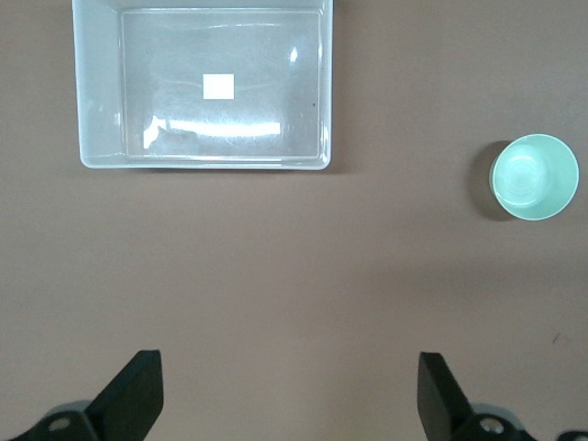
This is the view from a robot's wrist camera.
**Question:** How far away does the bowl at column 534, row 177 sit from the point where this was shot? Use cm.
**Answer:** Approximately 62.1cm.

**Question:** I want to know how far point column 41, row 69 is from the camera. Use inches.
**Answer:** Approximately 25.7in.

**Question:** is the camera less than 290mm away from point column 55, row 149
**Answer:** No.

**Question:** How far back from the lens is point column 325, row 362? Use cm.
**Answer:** Approximately 67.5cm.

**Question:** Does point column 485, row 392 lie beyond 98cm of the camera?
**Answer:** No.

